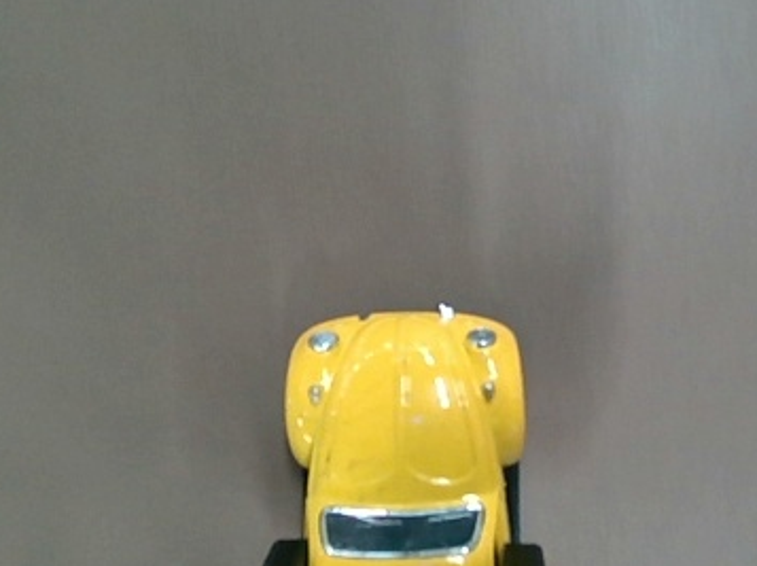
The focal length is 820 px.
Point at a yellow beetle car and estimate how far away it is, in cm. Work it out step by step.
Location: (406, 403)
Edge pixels: (310, 555), (501, 549)
Size in pixels = sqrt((501 - 310)^2 + (555 - 549)^2) = 191 px
Physical size ≈ 3.4 cm
Depth = focal length * physical size / size in pixels = 820 * 3.4 / 191 = 14.6 cm
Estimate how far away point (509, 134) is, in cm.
17.3
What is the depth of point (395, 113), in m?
0.173
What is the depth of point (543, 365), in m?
0.176
